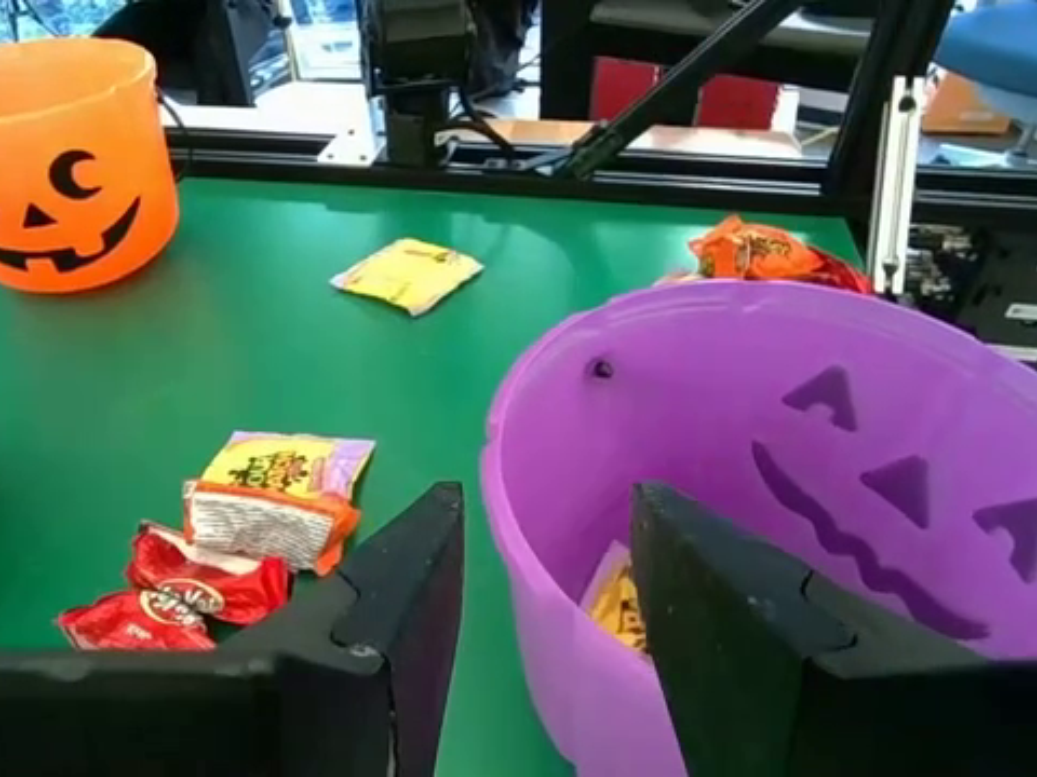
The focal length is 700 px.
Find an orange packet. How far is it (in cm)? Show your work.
Pixel: (251, 521)
Edges: (185, 519), (349, 535)
Size in pixels = sqrt((349 - 185)^2 + (535 - 519)^2) = 165 px
Real size ≈ 7.6 cm
Distance from the camera = focal length * real size / size in pixels = 700 * 7.6 / 165 = 32.2 cm
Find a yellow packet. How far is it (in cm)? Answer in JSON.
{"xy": [415, 270], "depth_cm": 50.4}
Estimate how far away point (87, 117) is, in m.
0.43
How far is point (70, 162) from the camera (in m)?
0.43
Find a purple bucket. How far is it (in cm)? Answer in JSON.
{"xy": [876, 441], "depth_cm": 26.5}
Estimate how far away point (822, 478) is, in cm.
28.8
